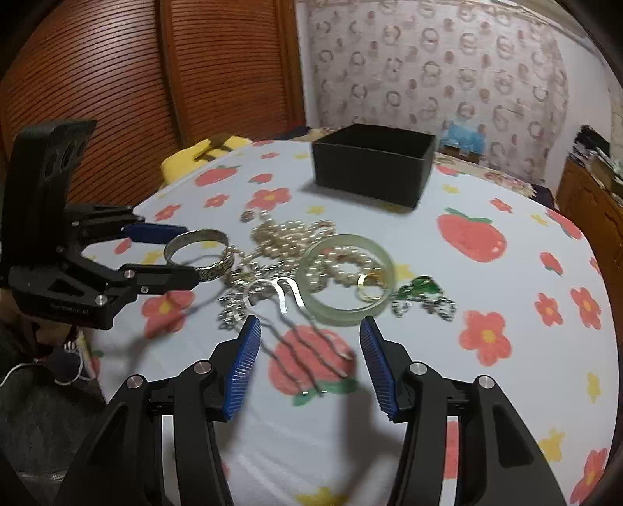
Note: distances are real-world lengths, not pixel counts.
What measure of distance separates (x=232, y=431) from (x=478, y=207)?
0.318 meters

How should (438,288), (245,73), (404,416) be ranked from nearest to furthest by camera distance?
(404,416) < (438,288) < (245,73)

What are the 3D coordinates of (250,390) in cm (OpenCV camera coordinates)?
(-3.4, 7.3, 12.1)

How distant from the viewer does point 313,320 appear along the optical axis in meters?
0.153

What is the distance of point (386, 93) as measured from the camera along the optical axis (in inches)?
63.35

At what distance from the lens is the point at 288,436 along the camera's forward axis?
0.330 ft

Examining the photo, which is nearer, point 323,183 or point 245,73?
point 323,183

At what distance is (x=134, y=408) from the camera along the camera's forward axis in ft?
0.159

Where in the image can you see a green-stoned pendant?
(423, 298)

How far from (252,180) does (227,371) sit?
0.303 metres

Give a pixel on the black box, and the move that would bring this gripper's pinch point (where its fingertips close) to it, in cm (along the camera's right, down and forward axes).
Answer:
[372,167], offset (6.3, -13.5, 10.1)

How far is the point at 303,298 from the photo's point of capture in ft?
0.543

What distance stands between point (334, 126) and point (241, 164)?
6.883 ft

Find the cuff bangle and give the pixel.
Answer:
(201, 253)

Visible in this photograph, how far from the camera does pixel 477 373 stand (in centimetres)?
10.8

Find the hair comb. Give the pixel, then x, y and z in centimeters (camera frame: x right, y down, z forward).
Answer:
(282, 299), at (-2.0, 2.6, 16.7)

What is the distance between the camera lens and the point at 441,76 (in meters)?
1.254

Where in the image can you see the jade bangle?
(347, 280)

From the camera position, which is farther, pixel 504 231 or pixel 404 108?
pixel 404 108

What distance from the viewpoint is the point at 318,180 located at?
11.04 inches

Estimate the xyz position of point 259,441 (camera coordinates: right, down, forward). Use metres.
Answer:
(-0.027, 0.094, 0.099)

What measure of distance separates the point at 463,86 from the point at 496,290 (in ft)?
6.743
